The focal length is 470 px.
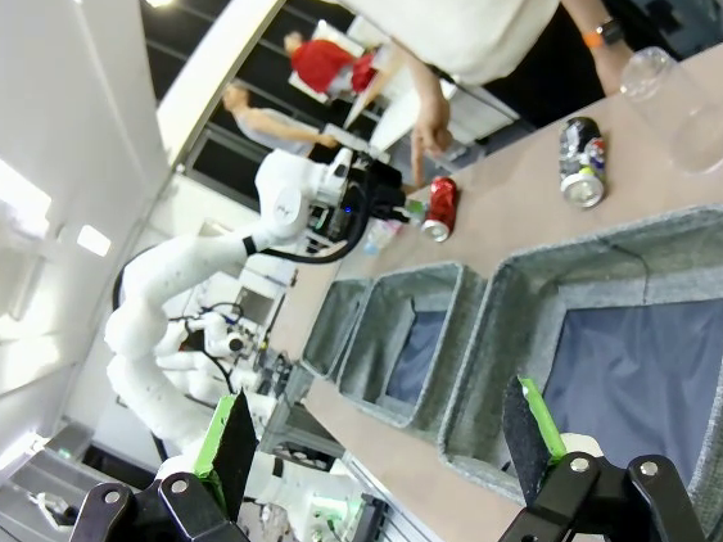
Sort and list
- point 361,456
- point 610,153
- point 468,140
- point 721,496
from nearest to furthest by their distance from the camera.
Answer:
point 721,496
point 610,153
point 361,456
point 468,140

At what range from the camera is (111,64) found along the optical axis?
2821 millimetres

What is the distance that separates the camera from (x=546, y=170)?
2.073 feet

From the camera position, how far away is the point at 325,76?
172.68 inches

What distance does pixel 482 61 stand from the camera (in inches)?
28.61

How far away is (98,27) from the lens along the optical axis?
2.35 metres

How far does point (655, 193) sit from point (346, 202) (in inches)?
25.37

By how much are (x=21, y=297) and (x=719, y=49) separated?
3.87 meters

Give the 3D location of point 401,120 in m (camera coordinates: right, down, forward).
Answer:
(0.237, -0.892, 2.684)

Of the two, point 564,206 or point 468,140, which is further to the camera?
point 468,140

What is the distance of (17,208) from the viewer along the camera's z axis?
237.8cm

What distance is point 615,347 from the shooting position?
0.38 meters

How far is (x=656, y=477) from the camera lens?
0.260ft

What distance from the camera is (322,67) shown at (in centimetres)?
435.1

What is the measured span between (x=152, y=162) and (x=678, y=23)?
5274mm

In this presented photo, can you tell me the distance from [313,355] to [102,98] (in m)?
2.98

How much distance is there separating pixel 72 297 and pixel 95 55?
2.55 metres

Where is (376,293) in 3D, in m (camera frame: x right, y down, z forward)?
(0.027, 0.039, 0.812)

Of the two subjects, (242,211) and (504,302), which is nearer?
(504,302)

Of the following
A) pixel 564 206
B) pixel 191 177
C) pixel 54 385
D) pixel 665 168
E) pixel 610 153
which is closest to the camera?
pixel 665 168

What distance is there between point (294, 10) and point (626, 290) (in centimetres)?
598.3

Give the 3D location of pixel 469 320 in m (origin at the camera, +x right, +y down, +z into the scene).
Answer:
(0.129, 0.059, 0.552)
